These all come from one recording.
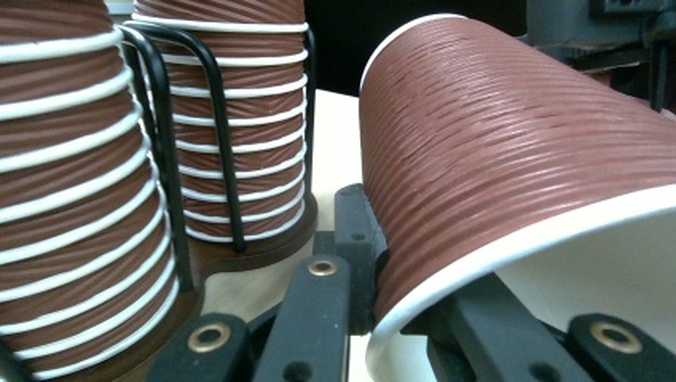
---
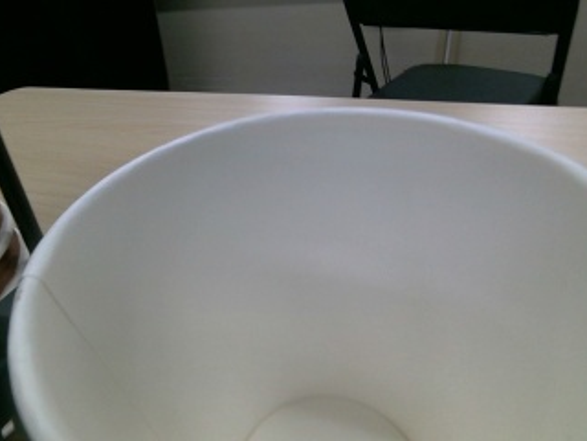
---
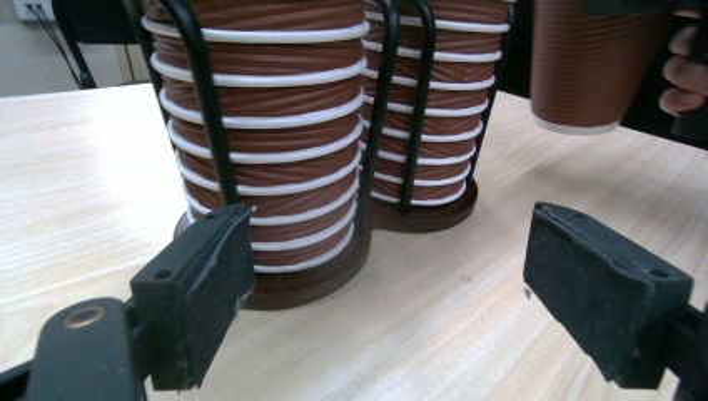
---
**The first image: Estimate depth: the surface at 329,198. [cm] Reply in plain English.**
The surface at 329,198 appears at a camera distance of 28.3 cm.

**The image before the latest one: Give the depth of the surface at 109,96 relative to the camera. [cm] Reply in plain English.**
The z-distance from the camera to the surface at 109,96 is 49.0 cm.

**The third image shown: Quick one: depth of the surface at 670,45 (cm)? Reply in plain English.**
By my estimate, the surface at 670,45 is 23.8 cm from the camera.

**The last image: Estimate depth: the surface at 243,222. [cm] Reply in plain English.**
The surface at 243,222 appears at a camera distance of 9.4 cm.

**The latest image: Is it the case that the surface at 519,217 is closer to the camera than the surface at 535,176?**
Yep

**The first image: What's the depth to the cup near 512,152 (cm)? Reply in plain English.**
The photo places the cup near 512,152 at a depth of 7.1 cm.

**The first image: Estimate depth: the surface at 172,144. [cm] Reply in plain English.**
The distance between the camera and the surface at 172,144 comes out to 14.0 cm.

